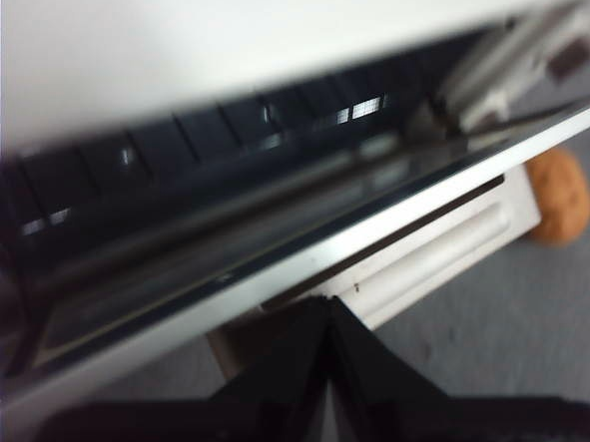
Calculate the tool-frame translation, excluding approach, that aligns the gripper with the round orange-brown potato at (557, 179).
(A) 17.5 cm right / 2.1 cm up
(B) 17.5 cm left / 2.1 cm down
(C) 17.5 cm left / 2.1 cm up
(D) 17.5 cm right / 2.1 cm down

D

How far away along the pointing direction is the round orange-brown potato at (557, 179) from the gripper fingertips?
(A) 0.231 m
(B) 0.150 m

A

